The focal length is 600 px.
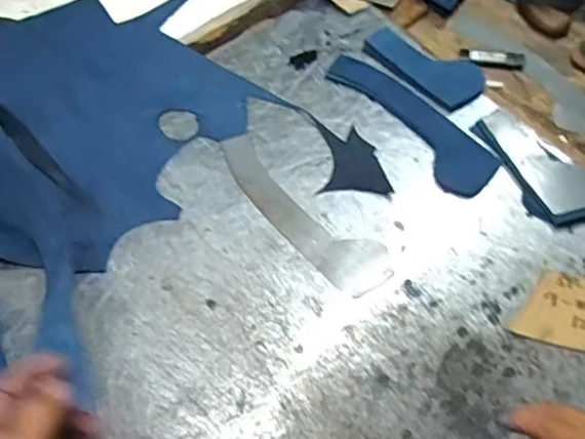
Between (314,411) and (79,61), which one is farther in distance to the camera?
(79,61)

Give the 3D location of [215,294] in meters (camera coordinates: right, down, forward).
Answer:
(-0.074, 0.072, 0.569)

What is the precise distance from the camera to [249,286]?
0.572 m

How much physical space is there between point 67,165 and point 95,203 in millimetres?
55

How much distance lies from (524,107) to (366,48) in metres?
0.201

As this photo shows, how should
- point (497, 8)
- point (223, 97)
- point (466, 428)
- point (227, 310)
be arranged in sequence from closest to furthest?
point (466, 428) < point (227, 310) < point (223, 97) < point (497, 8)

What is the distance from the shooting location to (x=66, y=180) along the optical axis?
2.049 feet

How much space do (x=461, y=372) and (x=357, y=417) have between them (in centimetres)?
10.1

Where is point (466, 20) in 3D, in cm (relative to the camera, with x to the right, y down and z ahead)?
(22.8, -26.1, 78.4)

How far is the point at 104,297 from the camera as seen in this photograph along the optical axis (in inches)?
22.48

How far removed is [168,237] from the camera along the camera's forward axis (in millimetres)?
601

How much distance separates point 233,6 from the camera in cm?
76.4

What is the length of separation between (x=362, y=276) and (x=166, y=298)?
0.620 ft

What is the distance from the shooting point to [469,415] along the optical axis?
1.674 feet

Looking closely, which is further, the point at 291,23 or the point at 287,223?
the point at 291,23

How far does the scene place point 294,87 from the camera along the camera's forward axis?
705 mm

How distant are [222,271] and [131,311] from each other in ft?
0.303

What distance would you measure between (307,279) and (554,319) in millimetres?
231

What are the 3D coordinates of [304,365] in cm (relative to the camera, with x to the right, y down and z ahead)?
(1.1, 13.1, 53.5)

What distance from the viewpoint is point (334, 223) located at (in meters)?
0.611

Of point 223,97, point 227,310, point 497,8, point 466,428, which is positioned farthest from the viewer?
point 497,8

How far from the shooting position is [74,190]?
0.621m

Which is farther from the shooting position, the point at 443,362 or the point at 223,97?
the point at 223,97
